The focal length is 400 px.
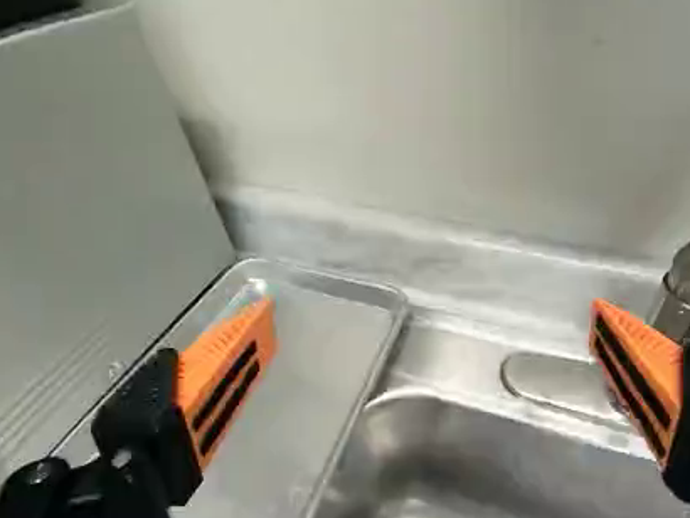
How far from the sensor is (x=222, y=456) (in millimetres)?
378

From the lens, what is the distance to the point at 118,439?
0.12m

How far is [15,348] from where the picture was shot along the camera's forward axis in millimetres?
338

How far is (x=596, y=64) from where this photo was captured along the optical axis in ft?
0.83

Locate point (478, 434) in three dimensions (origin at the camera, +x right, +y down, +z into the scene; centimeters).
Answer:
(12.4, 16.4, 36.6)

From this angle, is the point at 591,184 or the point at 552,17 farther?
the point at 591,184

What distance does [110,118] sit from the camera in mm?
349

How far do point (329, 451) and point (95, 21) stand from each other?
383 millimetres

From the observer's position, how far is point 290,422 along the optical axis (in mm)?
386

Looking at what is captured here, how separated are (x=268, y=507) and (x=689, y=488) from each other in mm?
308

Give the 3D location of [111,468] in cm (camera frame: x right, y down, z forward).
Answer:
(-5.6, 5.2, 11.7)

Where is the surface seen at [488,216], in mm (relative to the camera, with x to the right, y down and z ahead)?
(147, -43, 387)

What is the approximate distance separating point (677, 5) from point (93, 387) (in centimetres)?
55.1

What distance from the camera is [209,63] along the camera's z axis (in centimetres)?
41.7

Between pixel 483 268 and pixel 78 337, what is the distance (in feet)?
1.20

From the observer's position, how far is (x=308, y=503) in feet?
1.07

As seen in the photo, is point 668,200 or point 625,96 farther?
point 668,200

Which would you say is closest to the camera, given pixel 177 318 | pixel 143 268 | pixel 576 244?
pixel 576 244

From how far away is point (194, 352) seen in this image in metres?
0.16

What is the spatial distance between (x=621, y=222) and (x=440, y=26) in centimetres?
24.1

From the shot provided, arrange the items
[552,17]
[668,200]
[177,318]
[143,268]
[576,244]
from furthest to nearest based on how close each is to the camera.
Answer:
[177,318]
[143,268]
[576,244]
[668,200]
[552,17]

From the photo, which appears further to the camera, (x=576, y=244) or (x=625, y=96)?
(x=576, y=244)

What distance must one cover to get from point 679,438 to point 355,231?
375mm
